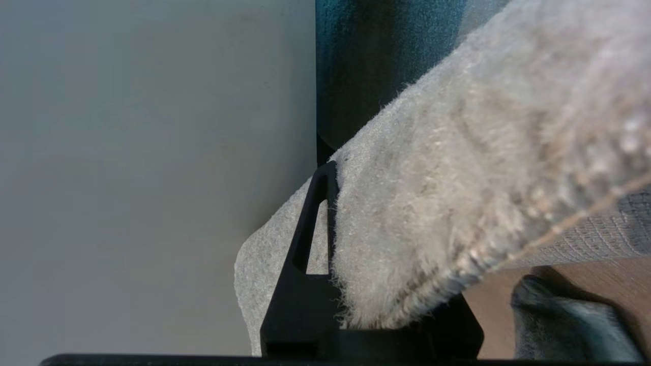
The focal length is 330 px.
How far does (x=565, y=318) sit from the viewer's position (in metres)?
0.257

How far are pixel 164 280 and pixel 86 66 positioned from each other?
0.166 metres

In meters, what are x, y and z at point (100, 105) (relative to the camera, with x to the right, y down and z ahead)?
(-0.114, -0.039, 0.161)

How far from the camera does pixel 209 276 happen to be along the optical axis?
280mm

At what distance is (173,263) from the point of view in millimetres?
247

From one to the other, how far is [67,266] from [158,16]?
158 mm

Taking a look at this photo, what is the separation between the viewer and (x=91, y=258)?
0.204 meters

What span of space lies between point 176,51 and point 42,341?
0.705 feet

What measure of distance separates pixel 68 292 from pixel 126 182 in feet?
0.287

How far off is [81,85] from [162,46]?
0.042 m

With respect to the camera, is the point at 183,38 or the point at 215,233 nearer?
the point at 183,38

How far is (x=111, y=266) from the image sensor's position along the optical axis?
0.216m

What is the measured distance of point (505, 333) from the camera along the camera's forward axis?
35.2cm

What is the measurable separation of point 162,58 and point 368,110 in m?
0.336

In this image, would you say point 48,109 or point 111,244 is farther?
point 111,244

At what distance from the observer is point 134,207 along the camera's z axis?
0.664 ft

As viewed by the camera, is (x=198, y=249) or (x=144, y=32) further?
(x=198, y=249)

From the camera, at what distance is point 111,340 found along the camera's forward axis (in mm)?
251

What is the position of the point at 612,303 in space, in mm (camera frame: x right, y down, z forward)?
(205, 85, 230)

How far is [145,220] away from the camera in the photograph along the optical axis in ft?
0.698

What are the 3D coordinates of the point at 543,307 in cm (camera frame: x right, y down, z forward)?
(18.3, 10.4, 27.2)
